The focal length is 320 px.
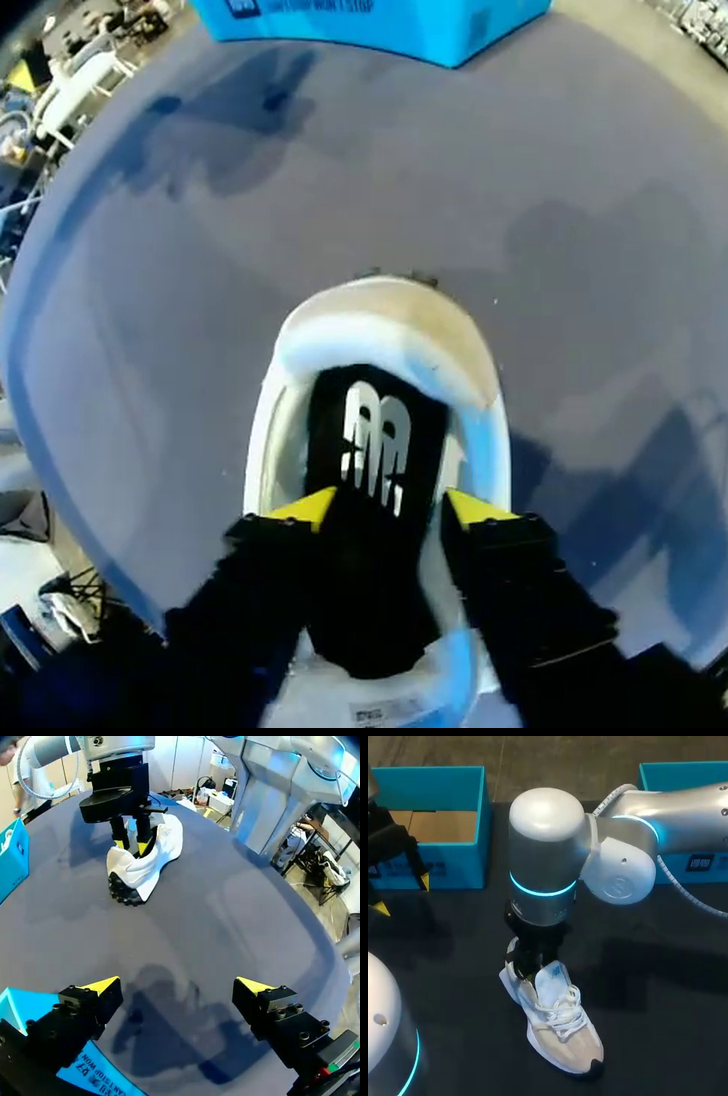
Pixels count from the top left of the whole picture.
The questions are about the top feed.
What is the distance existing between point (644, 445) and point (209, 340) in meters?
0.30

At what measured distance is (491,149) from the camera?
0.563ft

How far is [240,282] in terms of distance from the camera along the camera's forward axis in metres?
0.19

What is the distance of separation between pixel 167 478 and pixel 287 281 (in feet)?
0.56

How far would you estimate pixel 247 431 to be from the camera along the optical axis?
0.19 metres

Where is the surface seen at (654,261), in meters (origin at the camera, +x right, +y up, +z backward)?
(0.206, 0.077, -0.149)

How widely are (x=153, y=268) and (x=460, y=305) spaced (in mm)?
229

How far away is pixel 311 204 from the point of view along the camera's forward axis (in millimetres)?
188

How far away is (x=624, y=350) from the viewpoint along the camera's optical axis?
153 millimetres

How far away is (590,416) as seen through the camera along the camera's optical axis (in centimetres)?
15.6

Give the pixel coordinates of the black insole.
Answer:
(376, 432)

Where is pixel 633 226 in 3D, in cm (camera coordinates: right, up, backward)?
(19.1, 10.3, -15.3)

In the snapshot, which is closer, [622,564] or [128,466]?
[622,564]

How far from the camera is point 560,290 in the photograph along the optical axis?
0.16 meters

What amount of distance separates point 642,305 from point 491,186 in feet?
0.43

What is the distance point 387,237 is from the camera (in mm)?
179

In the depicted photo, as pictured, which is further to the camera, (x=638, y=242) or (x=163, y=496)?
(x=163, y=496)
